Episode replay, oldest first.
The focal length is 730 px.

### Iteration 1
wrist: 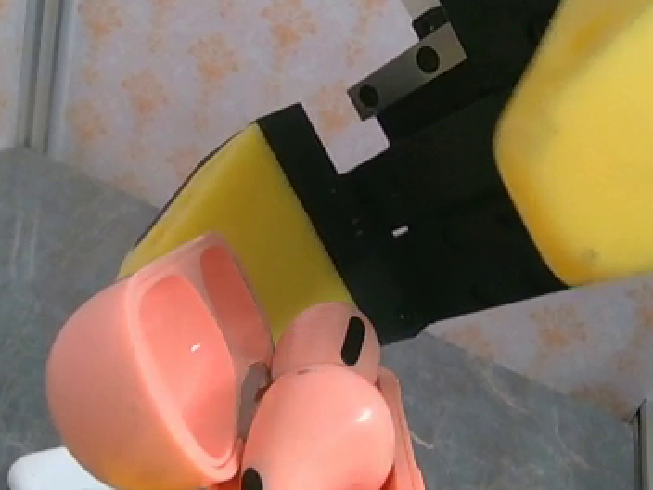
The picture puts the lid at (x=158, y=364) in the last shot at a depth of 62 mm.

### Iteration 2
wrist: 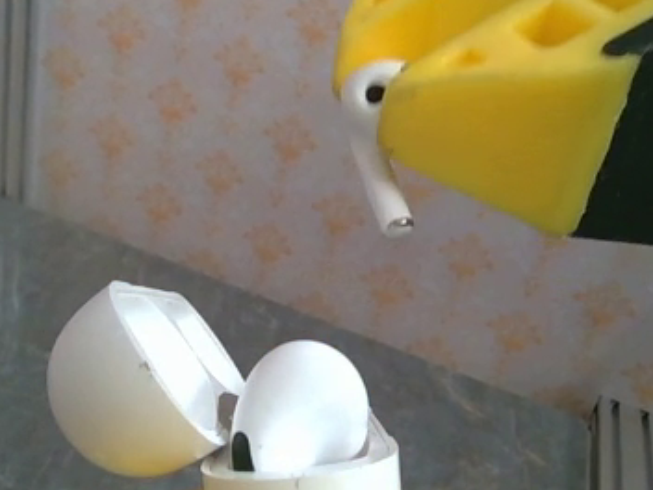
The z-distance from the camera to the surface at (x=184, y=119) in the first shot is 794 mm.
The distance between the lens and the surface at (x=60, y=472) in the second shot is 495 mm.
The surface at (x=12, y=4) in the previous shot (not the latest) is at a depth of 760 mm.
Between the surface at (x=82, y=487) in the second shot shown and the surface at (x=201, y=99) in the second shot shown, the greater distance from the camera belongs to the surface at (x=201, y=99) in the second shot shown.
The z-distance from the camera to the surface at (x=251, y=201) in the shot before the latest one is 154 mm.
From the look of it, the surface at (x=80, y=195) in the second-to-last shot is 751 mm from the camera.
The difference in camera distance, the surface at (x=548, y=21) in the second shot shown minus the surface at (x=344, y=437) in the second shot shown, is 48 mm.
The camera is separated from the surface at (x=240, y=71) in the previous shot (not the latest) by 752 mm.
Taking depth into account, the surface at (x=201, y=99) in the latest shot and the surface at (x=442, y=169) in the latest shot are 693 mm apart.
